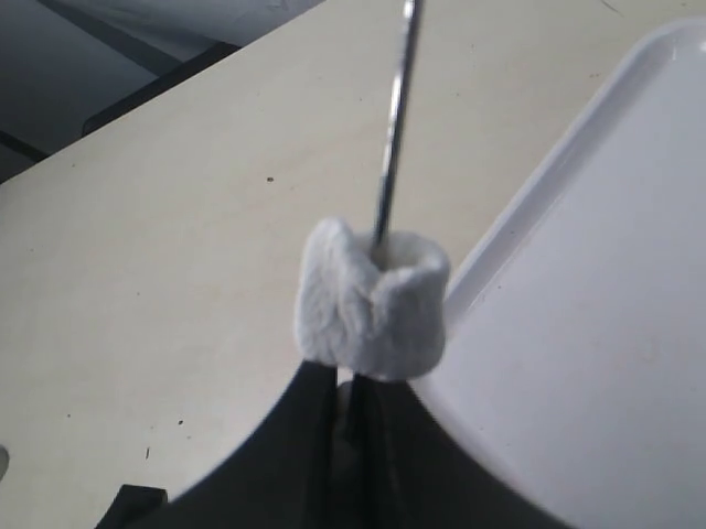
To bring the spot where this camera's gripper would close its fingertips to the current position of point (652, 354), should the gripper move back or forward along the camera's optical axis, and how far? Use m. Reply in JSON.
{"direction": "forward", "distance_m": 0.124}

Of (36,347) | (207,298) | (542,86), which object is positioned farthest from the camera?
(36,347)

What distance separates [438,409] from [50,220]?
0.642 m

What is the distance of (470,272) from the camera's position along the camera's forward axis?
1.006ft

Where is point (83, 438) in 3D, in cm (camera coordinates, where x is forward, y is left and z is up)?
(50.2, 24.5, -18.0)

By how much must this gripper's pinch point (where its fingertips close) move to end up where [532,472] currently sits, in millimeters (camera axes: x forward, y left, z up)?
(138, -86, -77)

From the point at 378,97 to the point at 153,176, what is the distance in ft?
0.984

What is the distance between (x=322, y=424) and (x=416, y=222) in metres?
0.276

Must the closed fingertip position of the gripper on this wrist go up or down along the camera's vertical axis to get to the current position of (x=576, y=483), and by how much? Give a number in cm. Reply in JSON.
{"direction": "down", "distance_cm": 7.7}

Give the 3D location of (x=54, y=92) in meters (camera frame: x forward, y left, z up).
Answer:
(1.255, 0.678, 0.342)

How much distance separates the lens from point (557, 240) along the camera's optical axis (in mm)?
289

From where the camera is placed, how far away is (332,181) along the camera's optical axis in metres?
0.418

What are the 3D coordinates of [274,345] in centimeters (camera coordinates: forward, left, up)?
(39.4, 5.6, -7.6)

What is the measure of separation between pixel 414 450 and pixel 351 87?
398mm

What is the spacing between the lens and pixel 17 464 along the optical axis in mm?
560

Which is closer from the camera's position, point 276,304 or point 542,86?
point 542,86

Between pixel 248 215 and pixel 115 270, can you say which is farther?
pixel 115 270

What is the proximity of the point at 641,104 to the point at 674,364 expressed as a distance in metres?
0.135

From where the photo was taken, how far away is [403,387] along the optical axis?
0.097 metres

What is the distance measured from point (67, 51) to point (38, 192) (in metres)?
0.475

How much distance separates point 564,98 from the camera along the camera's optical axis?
320 millimetres

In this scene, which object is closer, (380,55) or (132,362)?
(380,55)

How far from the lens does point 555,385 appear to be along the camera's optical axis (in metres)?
0.265

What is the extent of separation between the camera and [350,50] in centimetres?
46.2

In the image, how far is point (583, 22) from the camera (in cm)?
33.0

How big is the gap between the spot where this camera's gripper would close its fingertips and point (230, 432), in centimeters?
30.3

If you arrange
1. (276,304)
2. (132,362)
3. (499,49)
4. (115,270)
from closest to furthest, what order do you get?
(499,49) < (276,304) < (132,362) < (115,270)
